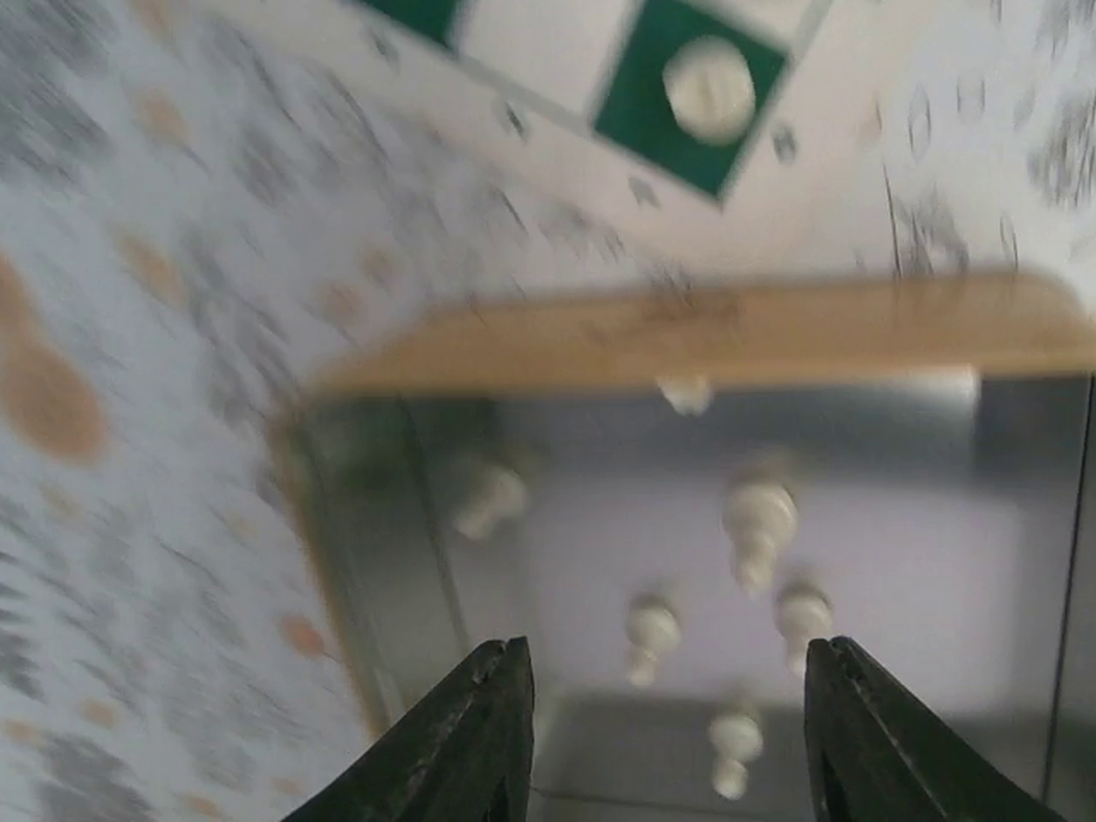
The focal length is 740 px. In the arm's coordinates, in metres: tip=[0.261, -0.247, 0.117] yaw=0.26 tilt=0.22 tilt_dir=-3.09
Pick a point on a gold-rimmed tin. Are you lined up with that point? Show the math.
Gold-rimmed tin: pixel (730, 326)
Going straight down, the gripper lands at: (757, 386)
Gap right in the image ~ -0.003 m
Gap up in the image ~ 0.025 m
Image right, in the arm's axes = (cos(yaw), sin(yaw)) = (cos(0.26), sin(0.26)) = (0.966, 0.257)
Image up, in the arm's axes = (-sin(yaw), cos(yaw)) = (-0.257, 0.966)
Move = gap right * image right + gap up * image up = -0.003 * (0.966, 0.257) + 0.025 * (-0.257, 0.966) = (-0.009, 0.023) m
Target = tip + move = (0.261, -0.247) + (-0.009, 0.023) = (0.252, -0.224) m
Distance to move = sqrt((-0.009)**2 + 0.023**2) = 0.025 m
Lined up (within 0.02 m)? 0.025 >= 0.02, so no
